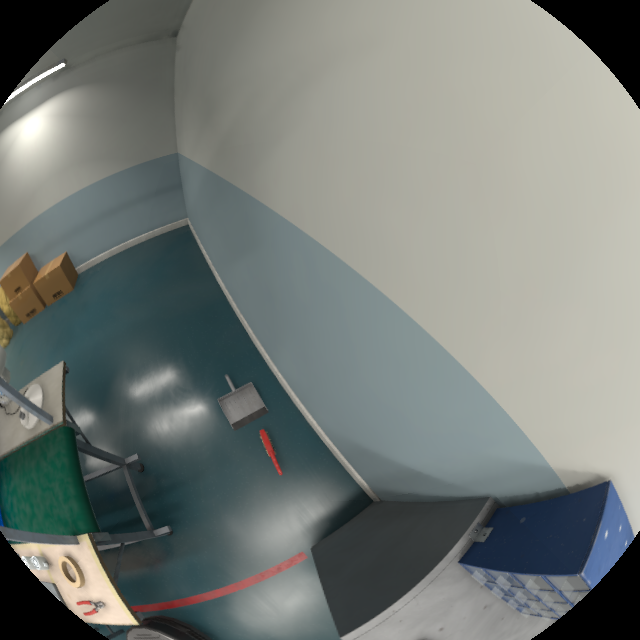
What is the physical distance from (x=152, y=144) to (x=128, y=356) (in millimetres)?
2521

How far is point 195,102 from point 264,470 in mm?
2304

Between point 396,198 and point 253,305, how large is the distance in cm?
106.3

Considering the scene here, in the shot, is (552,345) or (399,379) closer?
(552,345)

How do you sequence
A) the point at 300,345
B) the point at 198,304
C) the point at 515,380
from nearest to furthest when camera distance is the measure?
the point at 515,380 → the point at 300,345 → the point at 198,304

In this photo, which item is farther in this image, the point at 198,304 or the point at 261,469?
the point at 198,304

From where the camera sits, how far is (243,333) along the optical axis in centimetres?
166.3

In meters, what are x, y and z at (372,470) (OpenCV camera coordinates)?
(0.225, 0.645, 0.828)

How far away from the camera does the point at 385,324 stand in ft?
1.45

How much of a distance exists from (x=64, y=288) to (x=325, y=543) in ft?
12.24

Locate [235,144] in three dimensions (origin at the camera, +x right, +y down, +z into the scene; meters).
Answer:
(-0.316, -0.656, 0.648)

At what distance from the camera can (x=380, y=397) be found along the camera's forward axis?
0.56 metres

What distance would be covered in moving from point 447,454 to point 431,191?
0.53 meters

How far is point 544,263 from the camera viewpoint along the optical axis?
0.17 m

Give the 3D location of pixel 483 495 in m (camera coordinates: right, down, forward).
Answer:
(0.392, 0.421, 0.338)

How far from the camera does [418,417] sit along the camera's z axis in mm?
461

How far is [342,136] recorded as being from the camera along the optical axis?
0.31 metres

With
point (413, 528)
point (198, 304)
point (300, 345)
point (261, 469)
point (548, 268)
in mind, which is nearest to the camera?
point (548, 268)

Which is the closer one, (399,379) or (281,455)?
(399,379)

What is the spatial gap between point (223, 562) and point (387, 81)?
1.78m

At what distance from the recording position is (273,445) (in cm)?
116.4

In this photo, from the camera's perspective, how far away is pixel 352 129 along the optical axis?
0.954 ft

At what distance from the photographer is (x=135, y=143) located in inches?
60.65
